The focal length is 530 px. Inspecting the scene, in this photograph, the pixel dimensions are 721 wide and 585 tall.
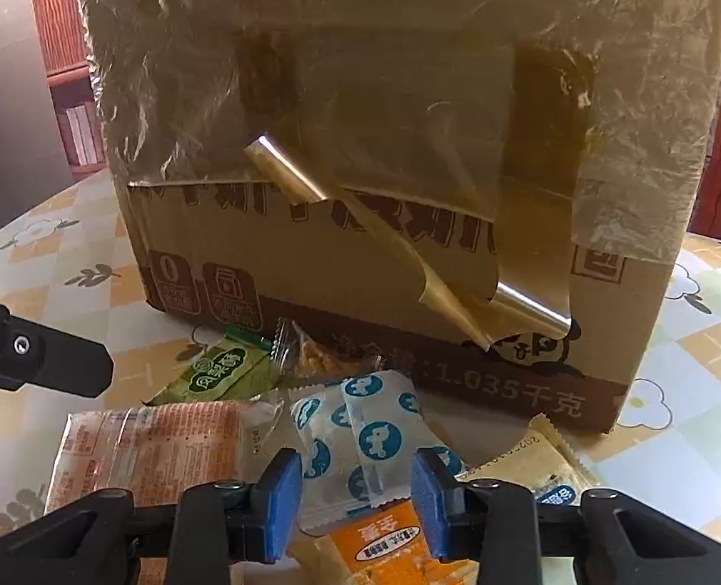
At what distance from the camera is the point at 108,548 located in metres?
0.066

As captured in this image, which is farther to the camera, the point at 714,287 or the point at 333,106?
the point at 714,287

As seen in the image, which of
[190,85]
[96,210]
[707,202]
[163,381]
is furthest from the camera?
[707,202]

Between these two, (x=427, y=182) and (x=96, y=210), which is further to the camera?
(x=96, y=210)

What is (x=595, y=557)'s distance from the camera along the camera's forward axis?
2.71 inches

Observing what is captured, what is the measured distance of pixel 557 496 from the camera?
0.176 meters

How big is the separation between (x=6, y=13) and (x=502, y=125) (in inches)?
48.83

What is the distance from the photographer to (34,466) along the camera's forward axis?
22.7 centimetres

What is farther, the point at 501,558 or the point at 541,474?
the point at 541,474

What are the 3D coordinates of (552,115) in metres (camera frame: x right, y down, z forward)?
(0.065, -0.061, 0.165)

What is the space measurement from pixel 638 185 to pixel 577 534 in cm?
12.9

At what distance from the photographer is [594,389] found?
0.218m

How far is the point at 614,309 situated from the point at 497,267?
0.072m

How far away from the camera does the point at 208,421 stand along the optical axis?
19.5cm

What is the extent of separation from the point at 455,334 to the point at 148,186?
171 millimetres

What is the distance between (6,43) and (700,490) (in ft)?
4.507

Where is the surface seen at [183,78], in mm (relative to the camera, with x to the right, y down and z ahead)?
(-78, -97, 217)

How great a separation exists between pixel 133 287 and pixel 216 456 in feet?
0.720

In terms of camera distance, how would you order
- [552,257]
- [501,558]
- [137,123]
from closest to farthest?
[501,558] → [552,257] → [137,123]

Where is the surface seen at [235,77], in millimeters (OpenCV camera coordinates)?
(-51, -91, 206)

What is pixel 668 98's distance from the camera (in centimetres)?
14.5

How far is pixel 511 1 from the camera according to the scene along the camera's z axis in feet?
0.489

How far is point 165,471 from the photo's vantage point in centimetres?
17.7
